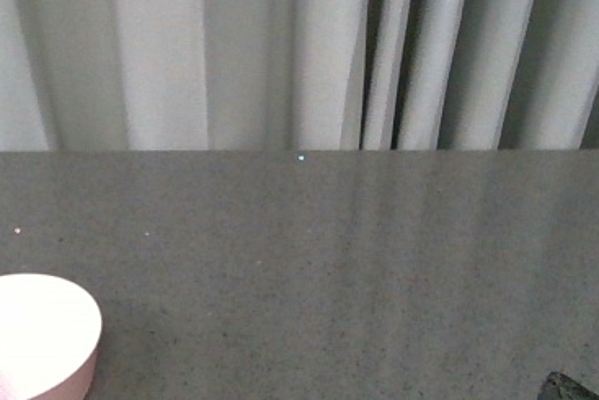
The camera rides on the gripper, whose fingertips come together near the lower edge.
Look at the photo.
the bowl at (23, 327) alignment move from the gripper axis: Left 14.2 centimetres and down 20.7 centimetres.
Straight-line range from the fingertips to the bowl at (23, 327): 38.2 centimetres.
